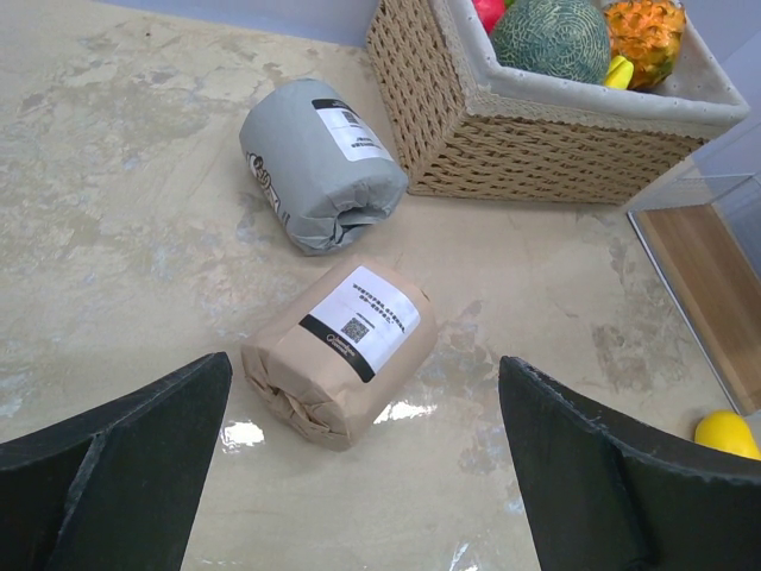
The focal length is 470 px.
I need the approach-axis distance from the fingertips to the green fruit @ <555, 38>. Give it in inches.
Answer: 14
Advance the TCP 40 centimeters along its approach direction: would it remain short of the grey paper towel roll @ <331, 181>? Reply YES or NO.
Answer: NO
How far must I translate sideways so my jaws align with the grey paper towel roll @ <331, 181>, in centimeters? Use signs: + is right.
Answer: -4
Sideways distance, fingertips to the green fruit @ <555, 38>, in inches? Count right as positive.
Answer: 6
